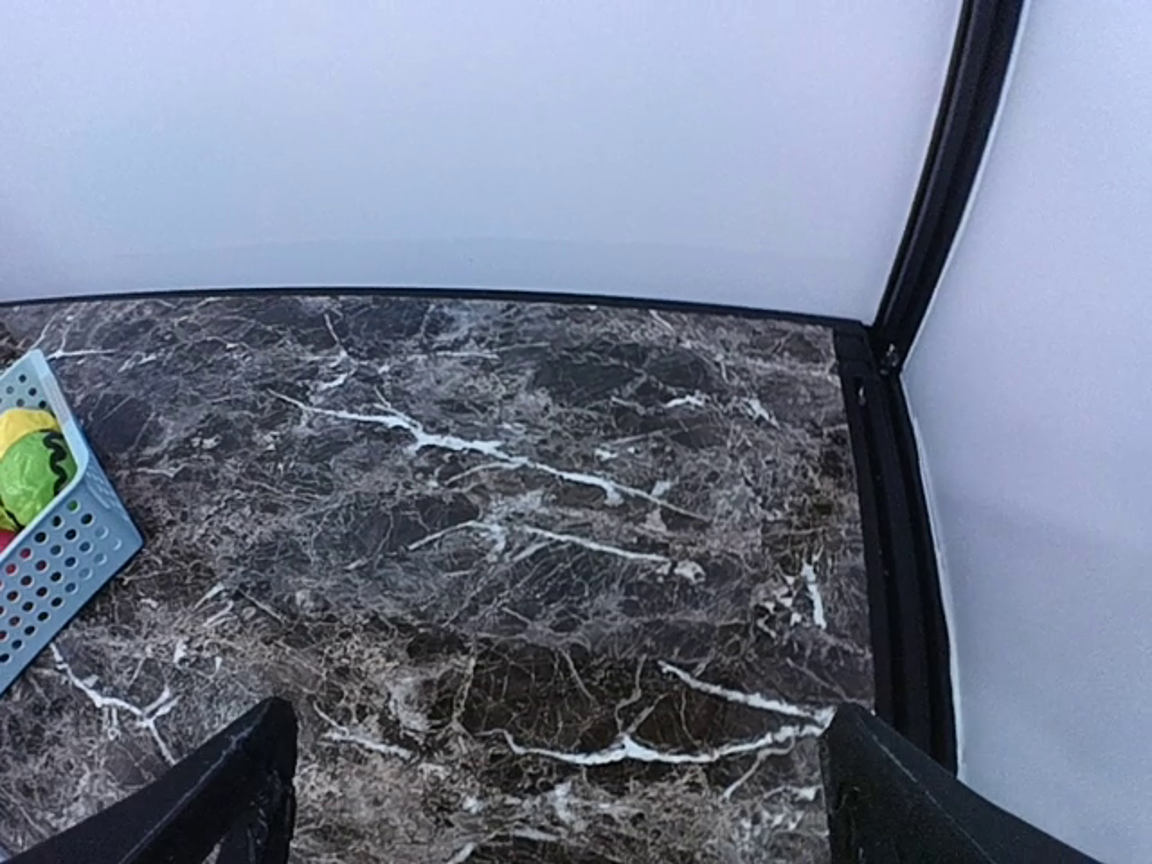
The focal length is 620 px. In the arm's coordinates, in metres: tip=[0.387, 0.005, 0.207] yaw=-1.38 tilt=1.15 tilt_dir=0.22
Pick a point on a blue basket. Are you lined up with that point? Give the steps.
Blue basket: at (78, 544)
Going straight down, the gripper lands at: (584, 824)
Gap right in the picture: about -0.310 m
Gap up in the picture: about 0.118 m
Picture right, in the arm's axes = (cos(yaw), sin(yaw)) = (cos(-1.38), sin(-1.38)) = (0.190, -0.982)
Picture up, in the arm's axes = (-sin(yaw), cos(yaw)) = (0.982, 0.190)
Move = gap right * picture right + gap up * picture up = -0.310 * (0.190, -0.982) + 0.118 * (0.982, 0.190) = (0.057, 0.327) m
New position = tip + move = (0.387, 0.005) + (0.057, 0.327) = (0.444, 0.332) m
Distance to move = sqrt(0.057^2 + 0.327^2) = 0.332 m
Lined up (within 0.02 m)? 0.332 >= 0.02, so no
